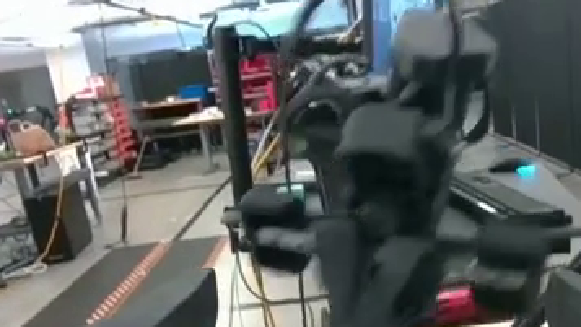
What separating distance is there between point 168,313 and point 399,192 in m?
0.248

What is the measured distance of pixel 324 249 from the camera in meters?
0.311

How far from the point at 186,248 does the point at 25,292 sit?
3.467ft

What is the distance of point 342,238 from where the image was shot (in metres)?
0.305

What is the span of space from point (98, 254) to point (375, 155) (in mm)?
4100

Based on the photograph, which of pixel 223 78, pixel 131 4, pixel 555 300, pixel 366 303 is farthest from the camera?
pixel 131 4

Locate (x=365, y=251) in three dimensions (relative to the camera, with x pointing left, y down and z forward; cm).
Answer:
(-4.4, 5.2, 30.5)

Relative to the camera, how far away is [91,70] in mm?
5222

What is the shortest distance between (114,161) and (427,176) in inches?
214.52

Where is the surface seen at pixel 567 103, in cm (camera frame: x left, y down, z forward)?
(-199.3, -43.6, 366.0)

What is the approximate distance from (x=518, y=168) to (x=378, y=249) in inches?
48.07

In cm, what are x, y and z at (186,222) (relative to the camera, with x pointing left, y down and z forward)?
(85.7, 49.5, 447.2)

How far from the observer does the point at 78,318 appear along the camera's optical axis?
3003 mm

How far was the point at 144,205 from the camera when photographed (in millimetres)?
5112

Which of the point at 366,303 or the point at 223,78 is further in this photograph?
the point at 223,78

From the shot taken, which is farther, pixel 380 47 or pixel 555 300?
pixel 380 47

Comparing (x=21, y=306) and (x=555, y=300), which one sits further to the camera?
(x=21, y=306)

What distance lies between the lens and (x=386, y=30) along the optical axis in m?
0.983

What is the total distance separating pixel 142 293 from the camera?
3.183m

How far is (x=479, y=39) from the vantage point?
0.333 m

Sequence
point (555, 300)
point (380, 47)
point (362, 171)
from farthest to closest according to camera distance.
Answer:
point (380, 47)
point (362, 171)
point (555, 300)

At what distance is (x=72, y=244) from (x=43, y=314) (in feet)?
3.331

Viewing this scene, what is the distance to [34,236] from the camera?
4006 millimetres
